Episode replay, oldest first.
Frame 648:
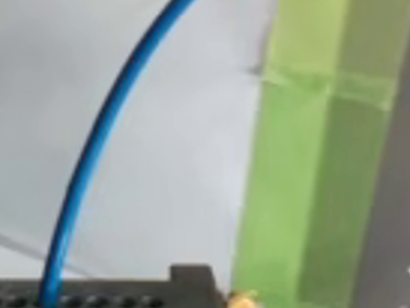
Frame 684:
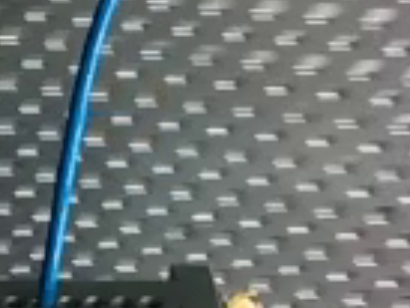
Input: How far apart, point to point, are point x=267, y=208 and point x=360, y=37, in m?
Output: 0.080
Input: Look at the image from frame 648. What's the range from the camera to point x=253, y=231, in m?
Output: 0.397
